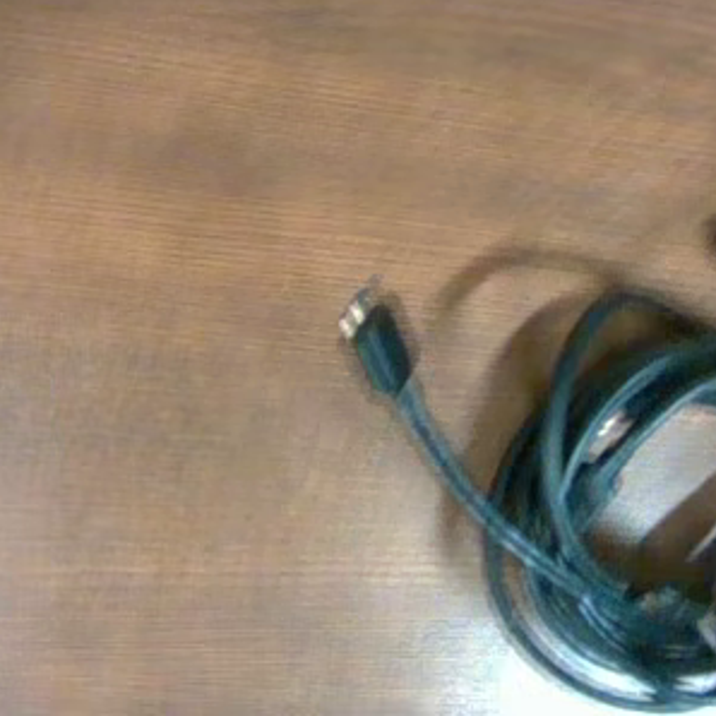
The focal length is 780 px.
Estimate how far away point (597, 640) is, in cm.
25.5
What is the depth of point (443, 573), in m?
0.251
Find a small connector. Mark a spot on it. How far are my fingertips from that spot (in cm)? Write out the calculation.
Where the fingertips would meet: pixel (352, 562), depth ≈ 9.5 cm
Small connector: pixel (371, 330), depth ≈ 24.9 cm
Forward = object depth − fingertip depth = 24.9 − 9.5 = 15.4 cm
Right of the fingertips ≈ 0.4 cm
Down from the fingertips ≈ -2.0 cm
Total distance = √(forward² + right² + down²) = √(15.4² + 0.4² + (-2.0)²) = 15.5 cm
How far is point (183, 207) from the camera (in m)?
0.242
